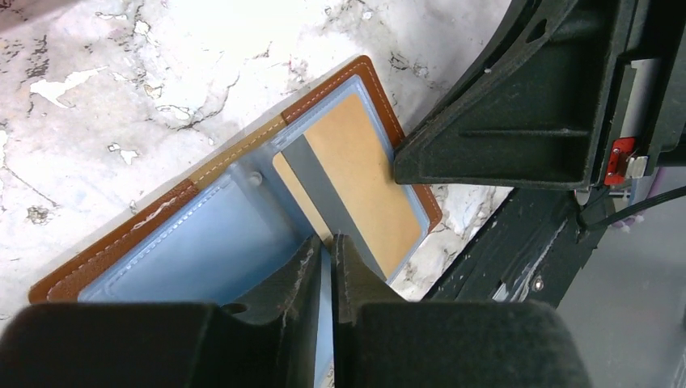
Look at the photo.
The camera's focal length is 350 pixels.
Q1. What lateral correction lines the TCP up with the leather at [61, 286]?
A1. 8.3 cm to the left

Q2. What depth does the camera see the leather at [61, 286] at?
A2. 11.0 cm

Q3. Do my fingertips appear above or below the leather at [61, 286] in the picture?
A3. above

